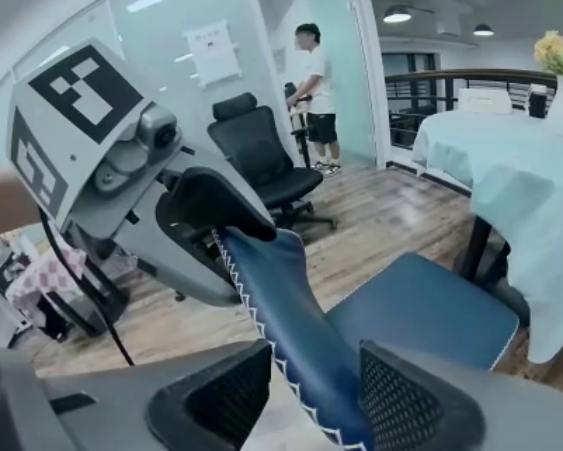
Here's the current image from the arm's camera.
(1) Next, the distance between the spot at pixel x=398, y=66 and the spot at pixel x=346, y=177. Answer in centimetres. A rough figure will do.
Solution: Approximately 450 cm.
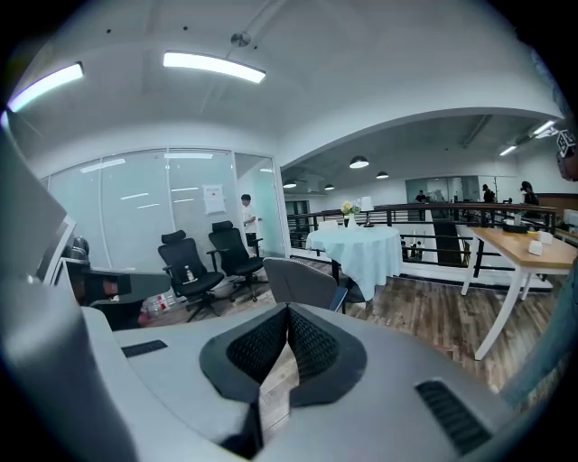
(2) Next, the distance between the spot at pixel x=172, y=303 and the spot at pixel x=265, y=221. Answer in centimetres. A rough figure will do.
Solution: Approximately 256 cm.
